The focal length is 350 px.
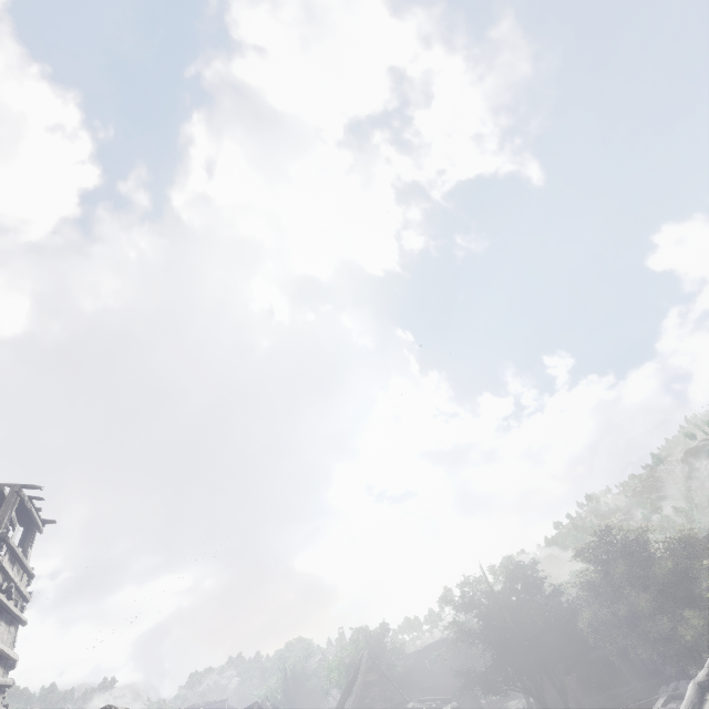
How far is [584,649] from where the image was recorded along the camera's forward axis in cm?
2603

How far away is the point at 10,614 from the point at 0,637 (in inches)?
23.6

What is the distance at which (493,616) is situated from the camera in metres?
28.8

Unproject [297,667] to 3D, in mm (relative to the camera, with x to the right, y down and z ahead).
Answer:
(-8676, 47589, 53906)

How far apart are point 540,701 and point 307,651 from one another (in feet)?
138

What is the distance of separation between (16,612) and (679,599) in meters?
34.2

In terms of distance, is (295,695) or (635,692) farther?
(295,695)

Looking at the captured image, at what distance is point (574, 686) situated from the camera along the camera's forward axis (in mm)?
21594

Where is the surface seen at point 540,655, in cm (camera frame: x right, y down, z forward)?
(1389, 2251, 2653)

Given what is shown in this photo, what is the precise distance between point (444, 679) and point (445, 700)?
13668mm

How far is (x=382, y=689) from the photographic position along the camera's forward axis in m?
23.0

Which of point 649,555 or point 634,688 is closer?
point 649,555

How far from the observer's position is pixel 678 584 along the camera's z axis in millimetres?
22031

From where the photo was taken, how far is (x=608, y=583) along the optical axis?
2512cm

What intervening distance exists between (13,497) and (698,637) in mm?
31085

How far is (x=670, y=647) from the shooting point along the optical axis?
1936 centimetres

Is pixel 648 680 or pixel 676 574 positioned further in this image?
pixel 648 680

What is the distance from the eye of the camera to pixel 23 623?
12078mm

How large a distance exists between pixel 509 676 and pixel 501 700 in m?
59.2

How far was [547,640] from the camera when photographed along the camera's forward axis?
26.9 meters

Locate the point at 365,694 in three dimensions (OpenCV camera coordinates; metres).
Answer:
(0.63, 20.47, 21.38)

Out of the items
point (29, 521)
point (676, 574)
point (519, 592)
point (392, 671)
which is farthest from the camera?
point (392, 671)

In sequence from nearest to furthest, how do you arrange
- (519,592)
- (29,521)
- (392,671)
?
(29,521) < (519,592) < (392,671)
